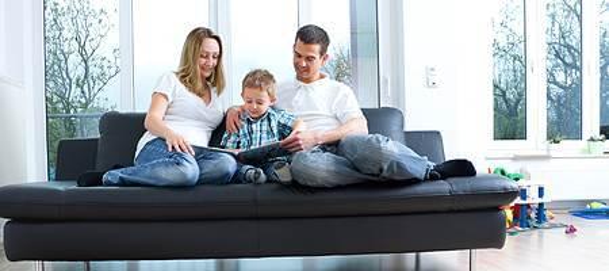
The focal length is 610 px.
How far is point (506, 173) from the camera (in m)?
3.492
